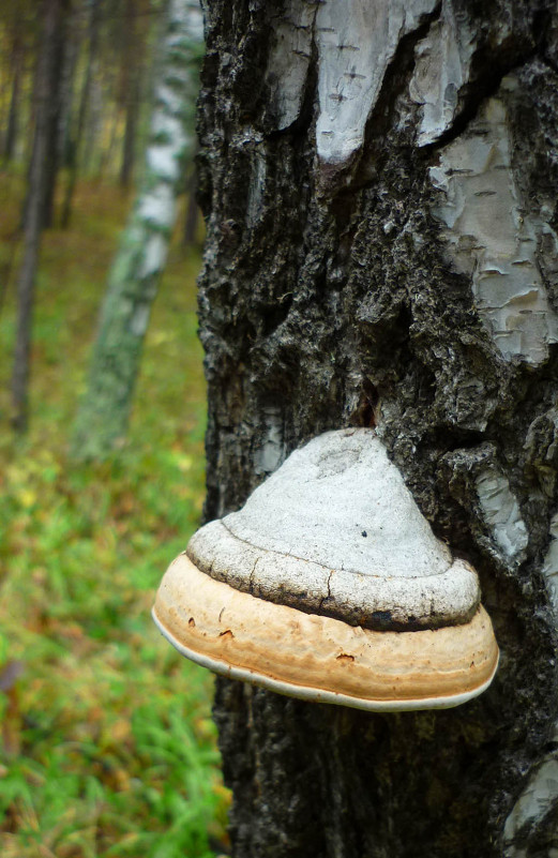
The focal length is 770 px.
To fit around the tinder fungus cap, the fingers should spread five inches.
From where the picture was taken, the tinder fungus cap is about twelve inches away.
